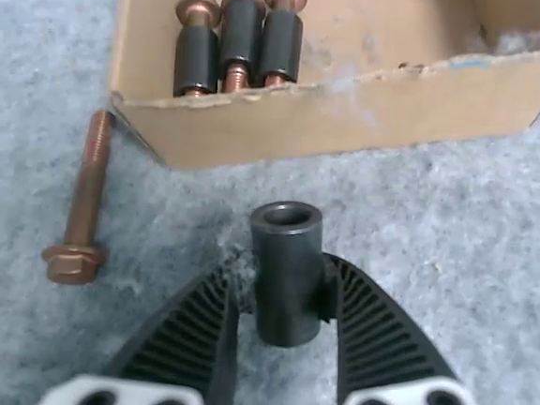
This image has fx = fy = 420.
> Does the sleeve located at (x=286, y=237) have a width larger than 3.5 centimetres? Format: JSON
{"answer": false}
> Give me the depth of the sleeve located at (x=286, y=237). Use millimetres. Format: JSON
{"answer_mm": 101}
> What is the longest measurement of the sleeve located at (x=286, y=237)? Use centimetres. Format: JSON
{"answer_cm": 3.9}
